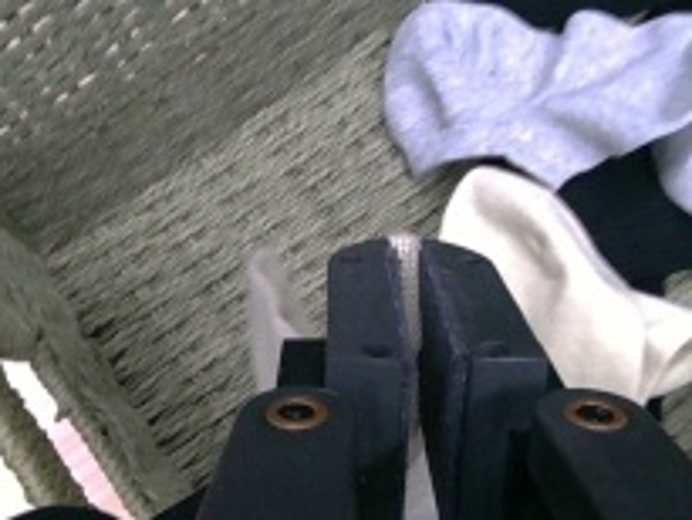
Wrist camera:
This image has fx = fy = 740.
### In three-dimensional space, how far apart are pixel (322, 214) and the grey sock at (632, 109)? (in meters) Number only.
0.119

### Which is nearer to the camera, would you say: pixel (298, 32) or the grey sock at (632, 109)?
grey sock at (632, 109)

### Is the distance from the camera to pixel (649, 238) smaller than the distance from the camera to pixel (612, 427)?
no

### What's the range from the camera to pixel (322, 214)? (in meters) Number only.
0.290

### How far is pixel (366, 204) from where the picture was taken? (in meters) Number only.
0.291

